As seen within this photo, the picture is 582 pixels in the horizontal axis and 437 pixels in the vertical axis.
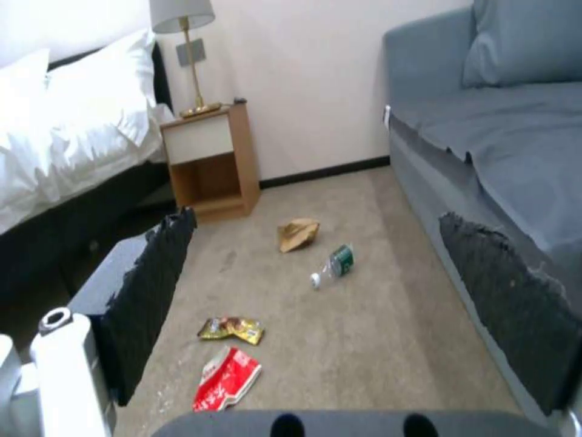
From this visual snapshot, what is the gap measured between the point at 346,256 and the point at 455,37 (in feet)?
3.642

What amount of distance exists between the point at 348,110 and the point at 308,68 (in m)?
0.306

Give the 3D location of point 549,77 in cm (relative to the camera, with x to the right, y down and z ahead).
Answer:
(93.3, -38.6, 105.5)

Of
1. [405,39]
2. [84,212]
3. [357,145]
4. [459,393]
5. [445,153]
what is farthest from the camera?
[357,145]

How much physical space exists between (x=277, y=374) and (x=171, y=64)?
1691mm

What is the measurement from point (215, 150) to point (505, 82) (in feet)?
4.365

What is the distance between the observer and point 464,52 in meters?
1.446

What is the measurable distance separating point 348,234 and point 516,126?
648 millimetres

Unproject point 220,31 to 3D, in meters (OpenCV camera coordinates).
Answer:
(-0.430, -0.853, 1.774)

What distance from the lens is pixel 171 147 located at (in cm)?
155.1

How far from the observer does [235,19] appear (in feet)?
5.732

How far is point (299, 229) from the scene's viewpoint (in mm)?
1194

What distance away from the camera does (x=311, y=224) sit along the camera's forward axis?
3.878 ft

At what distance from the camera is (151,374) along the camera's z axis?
0.777 metres

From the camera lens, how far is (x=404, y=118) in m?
1.125

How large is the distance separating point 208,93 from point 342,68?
0.841 metres

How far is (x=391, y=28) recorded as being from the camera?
1633 millimetres

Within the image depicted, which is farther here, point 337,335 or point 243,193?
point 243,193

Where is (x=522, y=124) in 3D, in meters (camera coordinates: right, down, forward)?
(0.510, -0.158, 0.644)

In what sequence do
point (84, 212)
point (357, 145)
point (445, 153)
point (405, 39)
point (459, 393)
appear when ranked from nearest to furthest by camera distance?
1. point (459, 393)
2. point (445, 153)
3. point (84, 212)
4. point (405, 39)
5. point (357, 145)

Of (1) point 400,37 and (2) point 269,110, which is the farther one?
(2) point 269,110

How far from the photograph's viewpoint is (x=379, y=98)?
172.8 centimetres
